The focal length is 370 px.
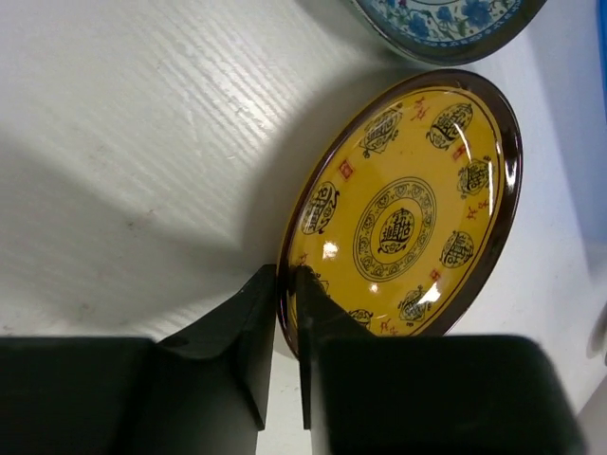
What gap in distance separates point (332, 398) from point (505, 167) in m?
0.19

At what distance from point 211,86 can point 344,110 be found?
0.05 m

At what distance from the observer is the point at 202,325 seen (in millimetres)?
85

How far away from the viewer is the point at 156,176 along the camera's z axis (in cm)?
11.3

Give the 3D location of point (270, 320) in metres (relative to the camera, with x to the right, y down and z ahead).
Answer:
(-0.011, 0.027, 0.116)

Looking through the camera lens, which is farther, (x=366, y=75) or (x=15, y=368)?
(x=366, y=75)

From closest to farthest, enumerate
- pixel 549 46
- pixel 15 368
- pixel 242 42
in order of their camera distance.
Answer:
pixel 15 368
pixel 242 42
pixel 549 46

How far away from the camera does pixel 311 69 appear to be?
0.13m

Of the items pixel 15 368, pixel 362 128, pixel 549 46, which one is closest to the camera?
pixel 15 368

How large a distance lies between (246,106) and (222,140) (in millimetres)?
13

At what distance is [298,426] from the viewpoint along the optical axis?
200 millimetres

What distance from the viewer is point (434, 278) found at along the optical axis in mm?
203

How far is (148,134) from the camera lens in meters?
0.11

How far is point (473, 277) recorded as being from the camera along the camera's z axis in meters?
0.21

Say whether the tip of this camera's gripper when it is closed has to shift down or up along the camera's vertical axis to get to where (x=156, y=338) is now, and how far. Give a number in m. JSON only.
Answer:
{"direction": "down", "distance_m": 0.022}

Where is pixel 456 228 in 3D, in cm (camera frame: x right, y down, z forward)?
(8.0, -0.2, 19.5)

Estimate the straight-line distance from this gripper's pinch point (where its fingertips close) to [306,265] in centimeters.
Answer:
0.7

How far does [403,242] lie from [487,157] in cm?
5.9

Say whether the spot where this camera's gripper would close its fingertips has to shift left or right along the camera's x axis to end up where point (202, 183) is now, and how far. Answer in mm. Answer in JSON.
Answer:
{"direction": "left", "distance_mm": 28}

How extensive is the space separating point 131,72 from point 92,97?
0.040 ft

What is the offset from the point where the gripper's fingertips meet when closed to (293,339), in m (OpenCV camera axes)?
(0.001, 0.028, 0.004)

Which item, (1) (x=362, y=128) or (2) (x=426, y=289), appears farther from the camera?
(2) (x=426, y=289)

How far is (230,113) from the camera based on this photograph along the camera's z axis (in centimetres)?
11.8

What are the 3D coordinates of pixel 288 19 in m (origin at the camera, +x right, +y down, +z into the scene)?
(-0.005, -0.068, 0.117)

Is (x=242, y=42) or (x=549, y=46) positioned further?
(x=549, y=46)

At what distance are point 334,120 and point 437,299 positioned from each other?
4.83 inches

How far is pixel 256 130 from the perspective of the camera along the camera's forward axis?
12.5cm
